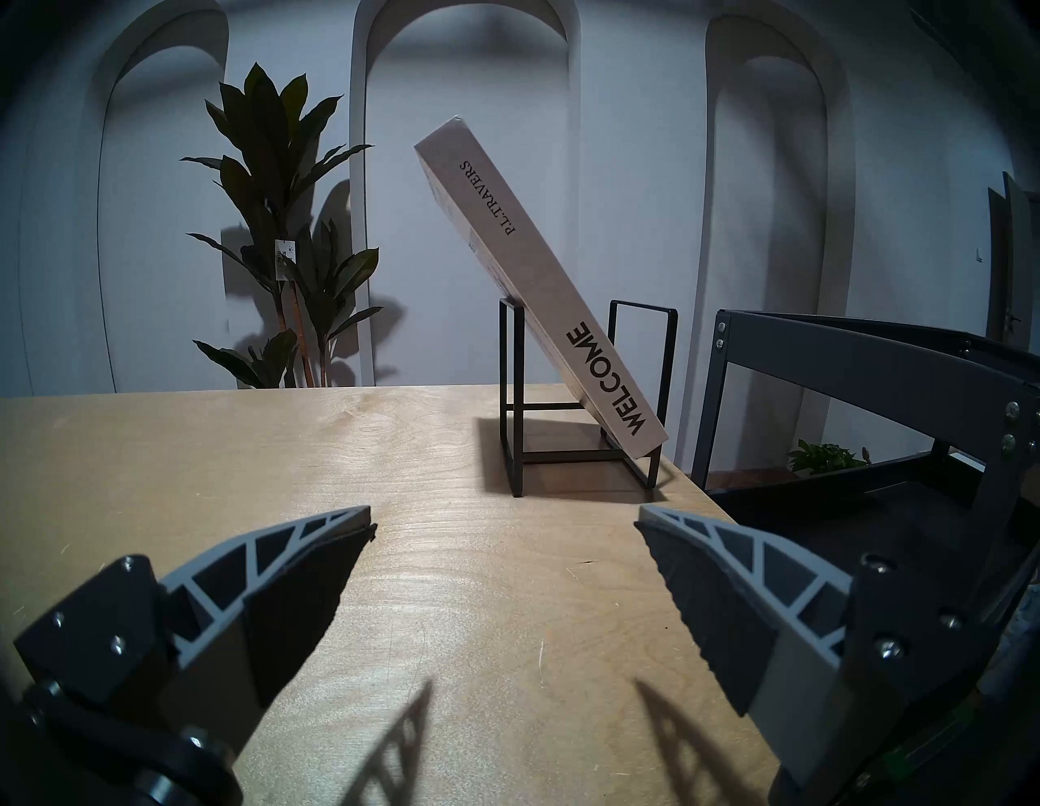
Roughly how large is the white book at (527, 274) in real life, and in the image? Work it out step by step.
Physical size ~ 24.0 cm
Endpoints: (431, 133), (649, 452)
Size in pixels = sqrt((649 - 431)**2 + (452 - 133)**2) = 386 px
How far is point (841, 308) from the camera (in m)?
1.60
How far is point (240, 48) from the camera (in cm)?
107.3
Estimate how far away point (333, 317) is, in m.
1.31
